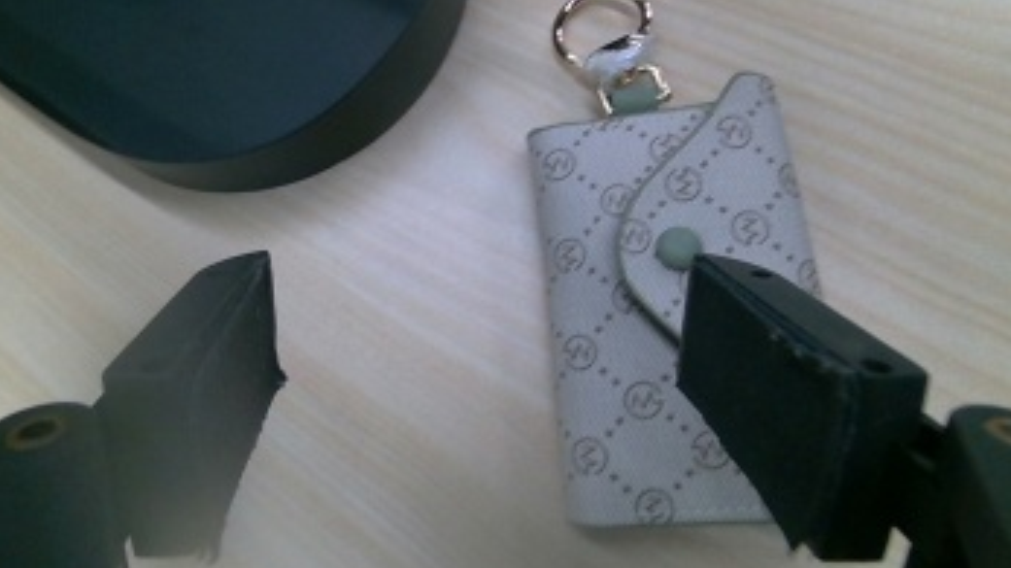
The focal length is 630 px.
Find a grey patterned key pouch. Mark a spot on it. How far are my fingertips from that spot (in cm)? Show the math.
Where the fingertips would meet: pixel (471, 301), depth ≈ 11.2 cm
Grey patterned key pouch: pixel (665, 184), depth ≈ 15.0 cm
Ahead = object depth − fingertip depth = 15.0 − 11.2 = 3.8 cm
Right of the fingertips ≈ 4.9 cm
Down from the fingertips ≈ -2.5 cm
Distance = √(ahead² + right² + down²) = √(3.8² + 4.9² + (-2.5)²) = 6.7 cm
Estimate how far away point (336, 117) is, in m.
0.172
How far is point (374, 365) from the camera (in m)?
0.181
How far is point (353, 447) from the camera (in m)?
0.177
